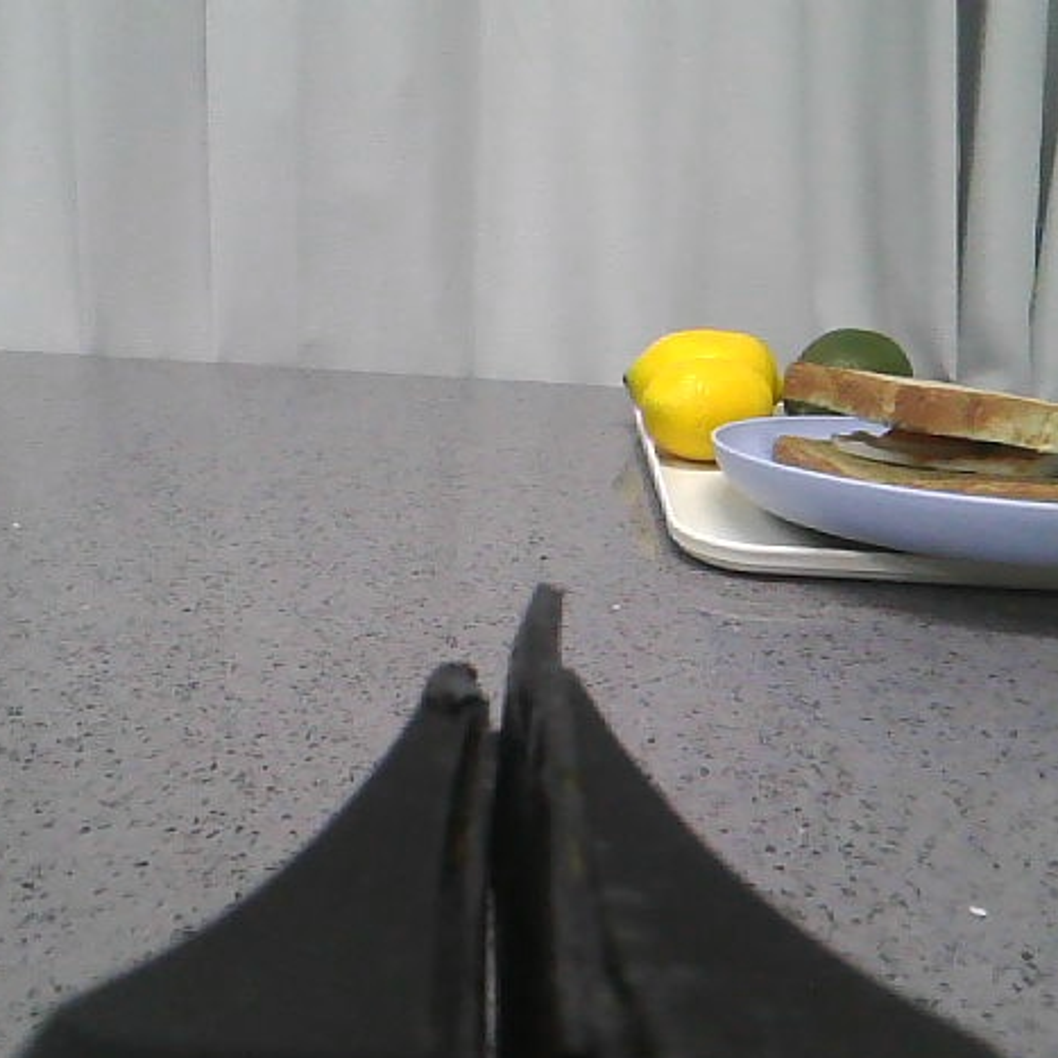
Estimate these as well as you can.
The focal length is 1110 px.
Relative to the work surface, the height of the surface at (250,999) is 12.7 cm.
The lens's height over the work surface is 17.0 cm.
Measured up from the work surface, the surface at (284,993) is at 12.7 cm.
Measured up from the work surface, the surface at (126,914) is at 0.0 cm.
